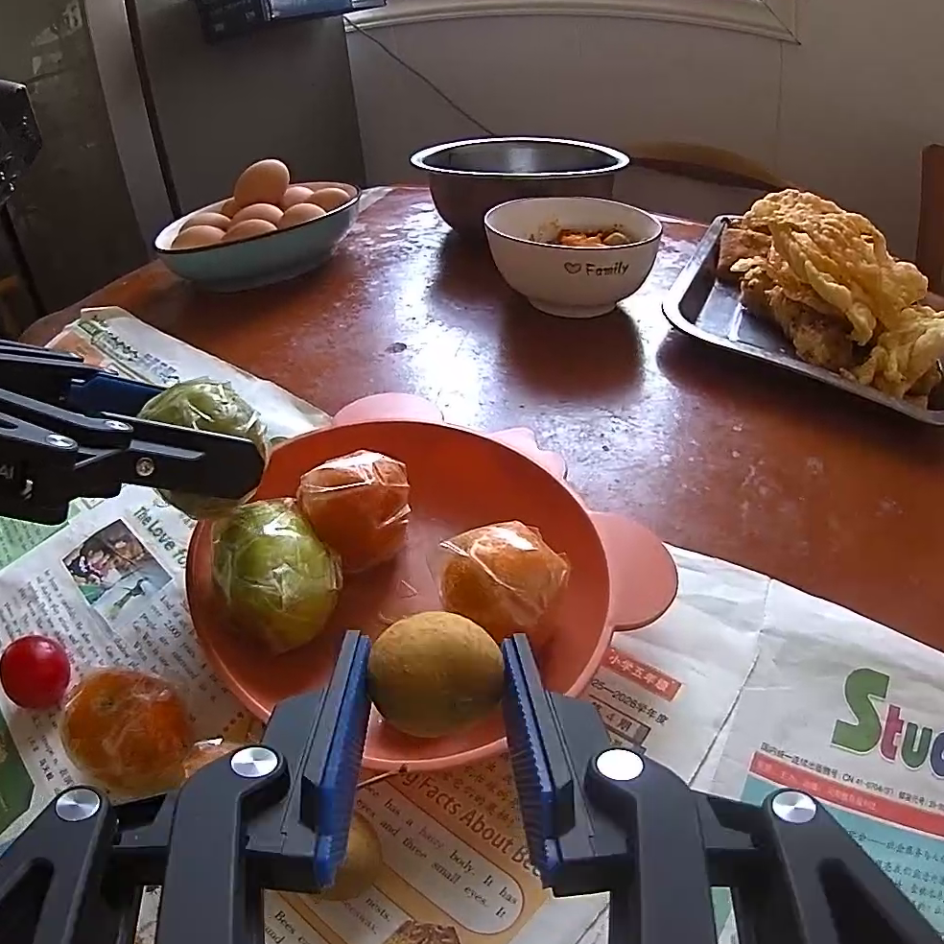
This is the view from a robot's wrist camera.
If the image is turned a quarter turn clockwise, does the small brownish-yellow fruit at pixel [436, 672] end up higher or lower than the small red tomato at pixel [34, 670]?
A) lower
B) higher
Answer: A) lower
If you tore the picture into two strips with a vertical tear separating the small red tomato at pixel [34, 670] from the small brownish-yellow fruit at pixel [436, 672], which strip would the small brownish-yellow fruit at pixel [436, 672] be on, the right or left strip?
A) left
B) right
Answer: B) right
